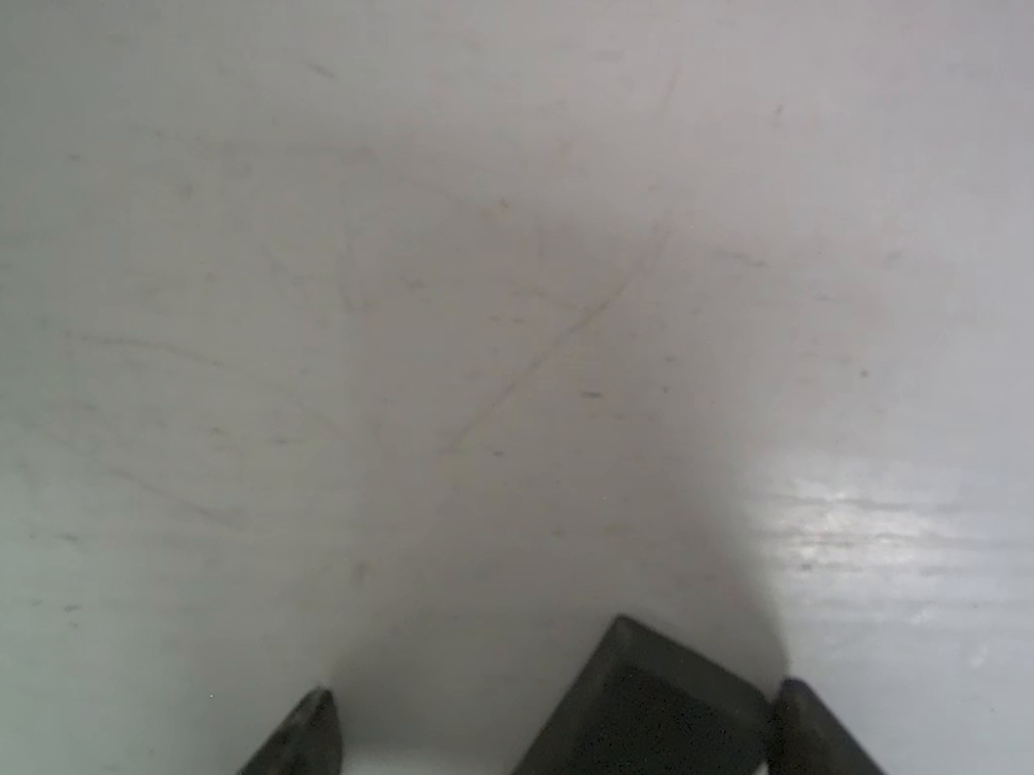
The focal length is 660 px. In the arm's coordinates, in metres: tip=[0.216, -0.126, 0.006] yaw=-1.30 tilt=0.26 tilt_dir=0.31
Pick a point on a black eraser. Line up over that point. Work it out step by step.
Black eraser: at (644, 755)
Going straight down, the gripper lands at: (559, 719)
Offset right in the image ≈ 0.012 m
Offset up in the image ≈ 0.001 m
Image right, in the arm's axes = (cos(yaw), sin(yaw)) = (cos(-1.30), sin(-1.30)) = (0.267, -0.964)
Image up, in the arm's axes = (-sin(yaw), cos(yaw)) = (0.964, 0.267)
Move = offset right × image right + offset up × image up = 0.012 × (0.267, -0.964) + 0.001 × (0.964, 0.267) = (0.004, -0.011) m
New position = tip + move = (0.216, -0.126) + (0.004, -0.011) = (0.220, -0.137) m
Distance to move = √(0.004² + (-0.011)²) = 0.012 m
Lined up before the move (within 0.02 m)? 0.012 < 0.02, so yes
